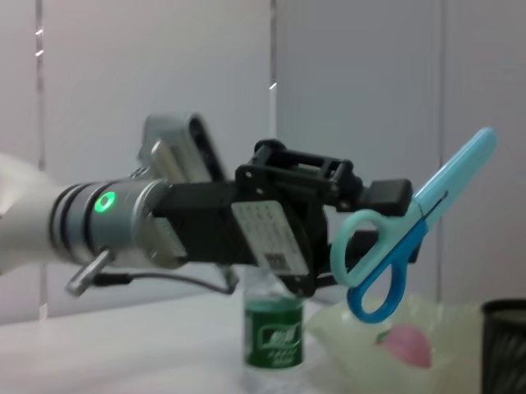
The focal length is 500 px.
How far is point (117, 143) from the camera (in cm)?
80.5
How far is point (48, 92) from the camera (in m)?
0.75
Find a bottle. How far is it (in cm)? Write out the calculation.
Pixel: (273, 309)
Endpoints: (244, 330), (302, 330)
Size in the image = 302 − 244 = 58 px
True size ≈ 5.4 cm
Distance from the camera = focal length × true size / size in the image = 500 × 5.4 / 58 = 46.6 cm
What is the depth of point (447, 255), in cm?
60.1
